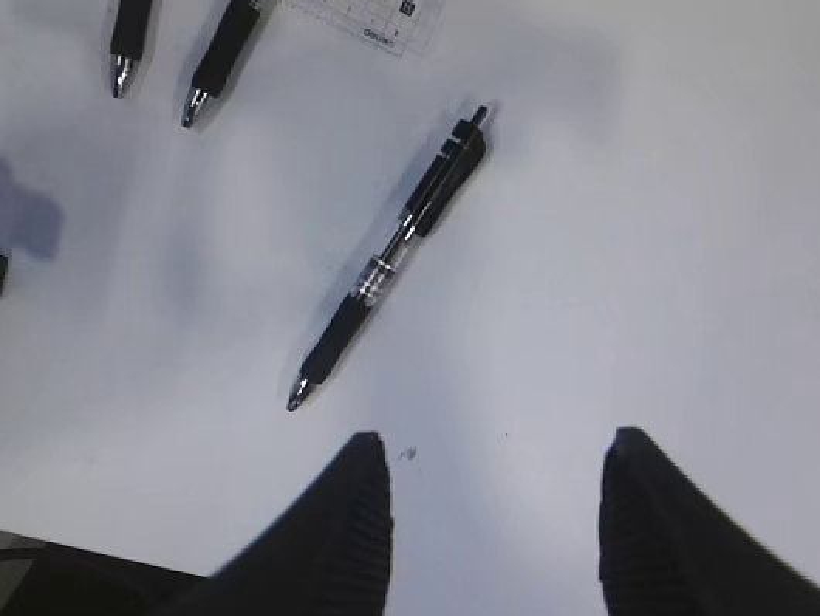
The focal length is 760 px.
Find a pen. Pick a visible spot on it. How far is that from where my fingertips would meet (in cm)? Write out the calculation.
Where the fingertips would meet: at (490, 451), depth ≈ 12.1 cm
Pen: at (461, 152), depth ≈ 30.3 cm
Ahead = object depth − fingertip depth = 30.3 − 12.1 = 18.2 cm
Right of the fingertips ≈ -1.3 cm
Down from the fingertips ≈ -8.1 cm
Total distance = √(ahead² + right² + down²) = √(18.2² + (-1.3)² + (-8.1)²) = 20.0 cm
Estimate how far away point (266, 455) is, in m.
0.323
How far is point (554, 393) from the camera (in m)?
0.322
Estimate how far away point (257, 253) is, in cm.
31.5
